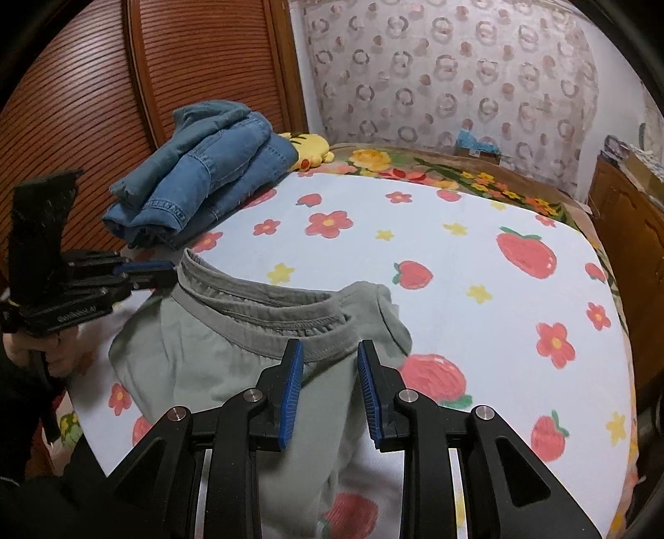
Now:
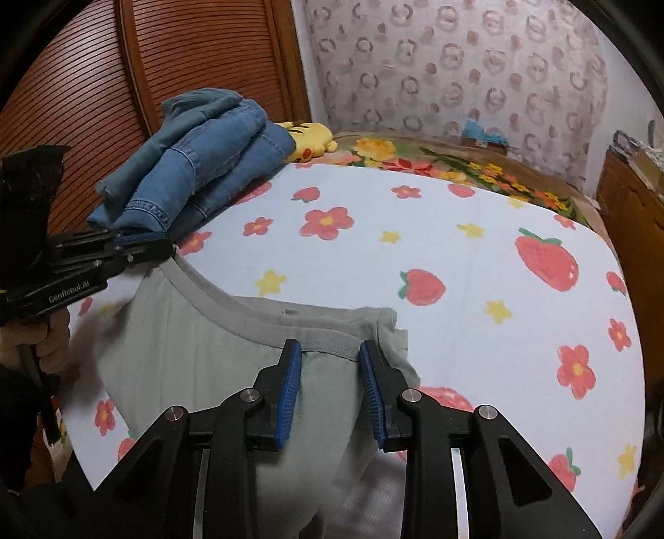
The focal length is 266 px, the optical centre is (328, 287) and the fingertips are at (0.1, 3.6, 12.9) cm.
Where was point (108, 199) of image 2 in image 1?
[125, 199]
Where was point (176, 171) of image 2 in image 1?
[193, 175]
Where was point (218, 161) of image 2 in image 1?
[230, 167]
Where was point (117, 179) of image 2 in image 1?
[137, 180]
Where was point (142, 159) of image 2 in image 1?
[160, 163]
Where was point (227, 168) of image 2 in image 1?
[237, 174]
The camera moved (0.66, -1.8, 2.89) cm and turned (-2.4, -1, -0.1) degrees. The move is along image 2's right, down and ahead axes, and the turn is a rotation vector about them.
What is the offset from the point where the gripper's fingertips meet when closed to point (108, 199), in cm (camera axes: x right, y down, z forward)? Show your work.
Same point in image 1: (125, 199)
Lens distortion: too large to triangulate
Depth by eye ~ 19.1 cm
Right of the camera ~ -22.7 cm
Down from the camera ~ -9.1 cm
Offset = (right, down, depth) - fingertips = (-22.7, -9.1, 19.1) - (0.1, 3.6, 12.9) = (-22.8, -12.7, 6.2) cm
If I closed now, would that point be between the fingertips? no
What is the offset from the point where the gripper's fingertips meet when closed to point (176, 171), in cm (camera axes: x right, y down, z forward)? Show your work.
Same point in image 1: (193, 175)
Lens distortion: too large to triangulate
Depth by eye ~ 21.2 cm
Right of the camera ~ -15.0 cm
Down from the camera ~ -11.5 cm
Offset = (right, down, depth) - fingertips = (-15.0, -11.5, 21.2) - (0.1, 3.6, 12.9) = (-15.1, -15.1, 8.3) cm
If I closed now, would that point be between the fingertips? no
